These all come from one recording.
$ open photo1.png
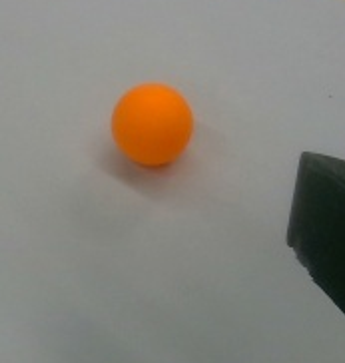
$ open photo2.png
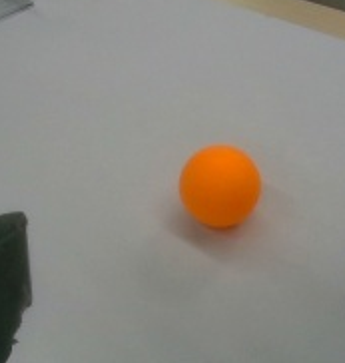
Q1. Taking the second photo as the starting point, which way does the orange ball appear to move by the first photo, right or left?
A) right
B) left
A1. B

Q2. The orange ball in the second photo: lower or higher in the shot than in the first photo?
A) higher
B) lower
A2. B

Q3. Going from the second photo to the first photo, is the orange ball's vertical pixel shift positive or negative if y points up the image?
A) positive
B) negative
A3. A

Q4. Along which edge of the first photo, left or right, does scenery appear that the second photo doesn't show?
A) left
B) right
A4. B

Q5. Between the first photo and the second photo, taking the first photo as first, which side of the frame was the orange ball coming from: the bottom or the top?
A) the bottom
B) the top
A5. B

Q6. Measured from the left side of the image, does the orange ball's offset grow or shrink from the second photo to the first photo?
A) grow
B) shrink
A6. B

